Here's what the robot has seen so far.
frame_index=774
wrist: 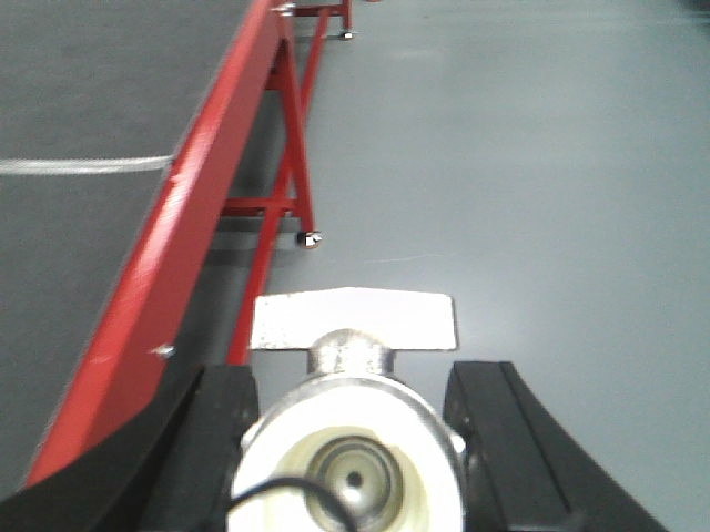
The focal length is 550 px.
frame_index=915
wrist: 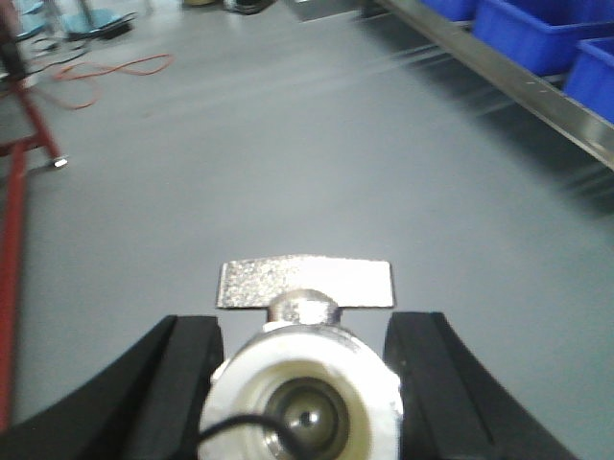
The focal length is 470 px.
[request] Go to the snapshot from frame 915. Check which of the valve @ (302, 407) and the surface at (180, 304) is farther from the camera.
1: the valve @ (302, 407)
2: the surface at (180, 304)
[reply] 2
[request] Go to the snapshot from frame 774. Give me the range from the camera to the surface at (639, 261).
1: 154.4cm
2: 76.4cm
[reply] 1
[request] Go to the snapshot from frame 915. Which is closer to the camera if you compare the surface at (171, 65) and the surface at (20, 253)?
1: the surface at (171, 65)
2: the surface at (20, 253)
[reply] 2
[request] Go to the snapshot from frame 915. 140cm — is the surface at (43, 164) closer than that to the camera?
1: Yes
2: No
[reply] 2
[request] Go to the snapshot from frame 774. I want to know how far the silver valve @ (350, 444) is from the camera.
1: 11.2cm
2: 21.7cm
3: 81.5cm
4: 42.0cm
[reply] 1
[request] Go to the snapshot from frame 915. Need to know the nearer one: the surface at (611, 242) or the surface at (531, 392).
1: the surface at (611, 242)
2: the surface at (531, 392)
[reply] 2
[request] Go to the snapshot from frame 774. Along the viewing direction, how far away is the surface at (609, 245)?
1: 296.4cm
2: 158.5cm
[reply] 2
